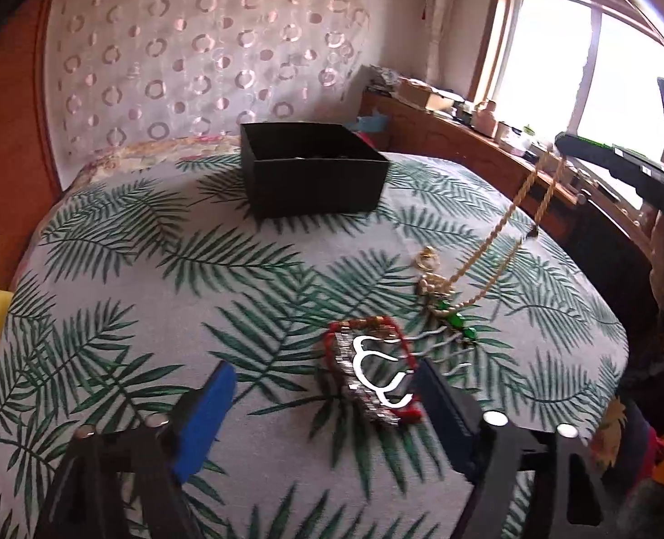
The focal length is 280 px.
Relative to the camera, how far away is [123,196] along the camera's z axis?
0.248 metres

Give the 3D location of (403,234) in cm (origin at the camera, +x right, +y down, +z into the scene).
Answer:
(6.8, -3.4, 26.1)

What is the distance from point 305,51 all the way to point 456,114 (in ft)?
3.793

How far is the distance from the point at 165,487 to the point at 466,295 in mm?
232

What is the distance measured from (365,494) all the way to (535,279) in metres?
0.286

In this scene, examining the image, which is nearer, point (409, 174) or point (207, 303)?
point (207, 303)

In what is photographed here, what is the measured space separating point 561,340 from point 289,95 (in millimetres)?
2172

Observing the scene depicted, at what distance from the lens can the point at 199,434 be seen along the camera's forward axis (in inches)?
2.66

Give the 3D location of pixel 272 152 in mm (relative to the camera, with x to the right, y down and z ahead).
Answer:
(-71, -141, 310)

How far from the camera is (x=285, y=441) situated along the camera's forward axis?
0.115 meters

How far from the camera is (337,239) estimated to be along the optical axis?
9.32 inches

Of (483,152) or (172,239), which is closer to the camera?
(172,239)

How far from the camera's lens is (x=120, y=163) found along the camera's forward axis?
884 millimetres

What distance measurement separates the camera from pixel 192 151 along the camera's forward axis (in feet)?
3.504

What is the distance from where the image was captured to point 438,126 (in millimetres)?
1460

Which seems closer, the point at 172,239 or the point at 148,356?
the point at 148,356

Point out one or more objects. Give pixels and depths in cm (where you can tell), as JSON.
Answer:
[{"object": "silver rhinestone comb", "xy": [347, 357], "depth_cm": 14.4}, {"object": "cluttered wooden desk", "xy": [463, 131], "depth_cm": 131.2}, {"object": "black open box", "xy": [313, 170], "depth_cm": 22.4}, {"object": "gold chain necklace", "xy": [491, 239]}, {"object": "cloth", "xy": [146, 262], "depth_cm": 18.2}]

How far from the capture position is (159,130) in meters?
1.531
